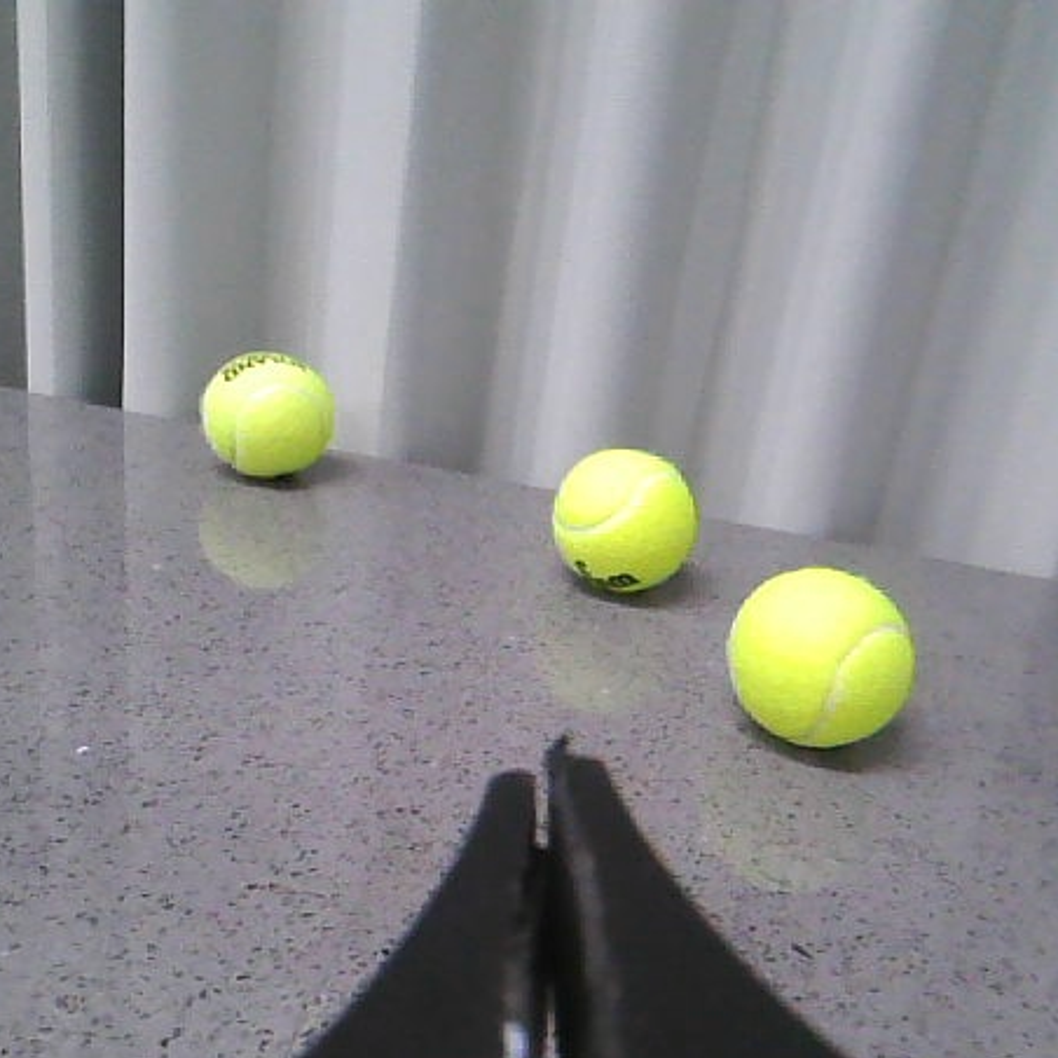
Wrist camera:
**Question:** How wide is the yellow ball at 820,642, so I know how far to open the claw?
**Answer:** It measures about 6.5 cm.

